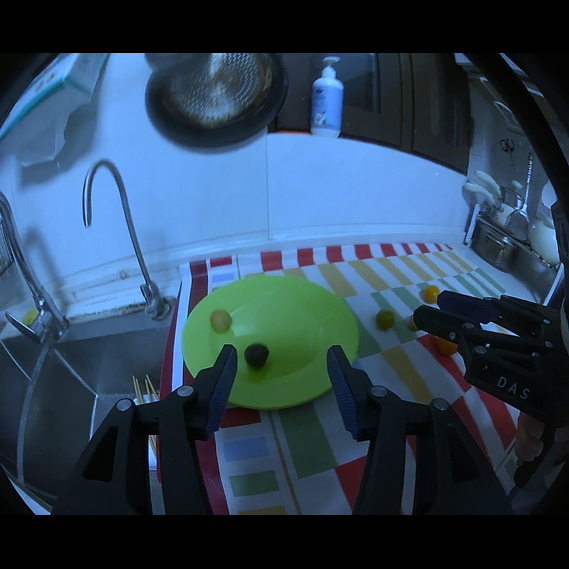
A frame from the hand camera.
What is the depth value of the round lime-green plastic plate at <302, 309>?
The distance from the camera to the round lime-green plastic plate at <302, 309> is 31.0 centimetres.
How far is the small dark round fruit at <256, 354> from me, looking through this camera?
In camera coordinates, the small dark round fruit at <256, 354> has a depth of 22.8 centimetres.
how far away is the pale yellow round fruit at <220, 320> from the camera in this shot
The z-distance from the camera to the pale yellow round fruit at <220, 320> is 27.1 centimetres.
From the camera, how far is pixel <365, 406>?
The distance from the camera to pixel <365, 406> comes out to 7.3 centimetres.
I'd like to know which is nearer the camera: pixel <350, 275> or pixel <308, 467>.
Pixel <350, 275> and pixel <308, 467> differ in depth, and the closer of them is pixel <308, 467>.
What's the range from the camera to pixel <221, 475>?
The range from the camera to pixel <221, 475> is 13.9 centimetres.
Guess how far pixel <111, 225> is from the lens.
In camera coordinates, pixel <111, 225> has a depth of 30.1 centimetres.
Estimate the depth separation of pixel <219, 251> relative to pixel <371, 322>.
The distance from the camera to pixel <219, 251> exceeds that to pixel <371, 322> by 9.3 centimetres.
